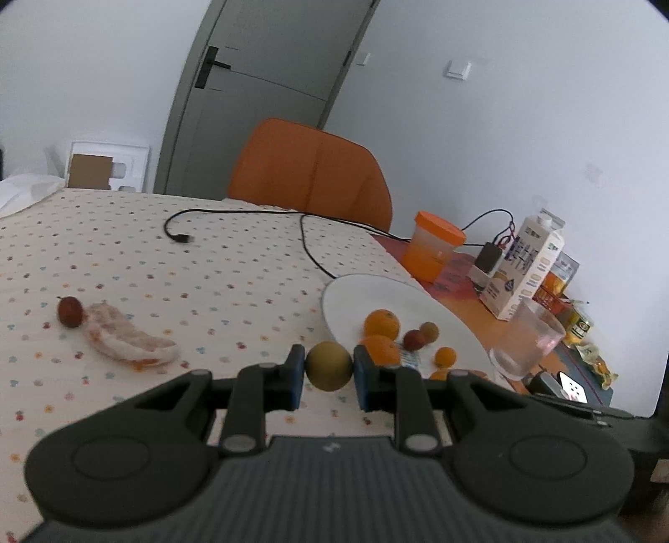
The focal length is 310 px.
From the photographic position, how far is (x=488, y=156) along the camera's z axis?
34.53 inches

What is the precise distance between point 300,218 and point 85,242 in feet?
1.13

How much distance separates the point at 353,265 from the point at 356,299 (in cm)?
13.9

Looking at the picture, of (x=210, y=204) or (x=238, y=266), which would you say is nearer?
(x=238, y=266)

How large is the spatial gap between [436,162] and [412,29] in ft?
2.54

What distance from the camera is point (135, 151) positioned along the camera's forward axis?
1.24m

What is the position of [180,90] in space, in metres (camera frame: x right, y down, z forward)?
(-0.746, -0.929, 1.193)

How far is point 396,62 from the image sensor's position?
1.21 m

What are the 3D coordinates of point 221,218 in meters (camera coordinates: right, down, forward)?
(-0.169, -0.093, 0.451)

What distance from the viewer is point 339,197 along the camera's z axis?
0.84 meters

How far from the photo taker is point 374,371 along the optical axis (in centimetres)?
10.8

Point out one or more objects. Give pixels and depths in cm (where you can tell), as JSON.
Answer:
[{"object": "orange chair", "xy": [312, 171], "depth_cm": 78.9}, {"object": "black cable", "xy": [251, 211]}, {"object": "white plate", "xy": [368, 293], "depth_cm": 36.5}, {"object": "round olive-brown fruit", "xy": [328, 366], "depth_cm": 13.1}, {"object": "peeled pomelo segment", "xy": [126, 338], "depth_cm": 18.5}, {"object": "orange-lidded cup", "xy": [435, 248], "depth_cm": 52.0}]

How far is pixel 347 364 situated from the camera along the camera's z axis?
0.13 meters

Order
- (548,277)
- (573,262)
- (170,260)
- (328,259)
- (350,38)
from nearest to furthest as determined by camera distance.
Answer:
(170,260)
(328,259)
(573,262)
(548,277)
(350,38)

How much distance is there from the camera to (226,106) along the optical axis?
1367 millimetres

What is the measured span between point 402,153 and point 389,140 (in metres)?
0.12

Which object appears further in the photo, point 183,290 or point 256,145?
point 256,145

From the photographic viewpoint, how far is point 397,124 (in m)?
1.22
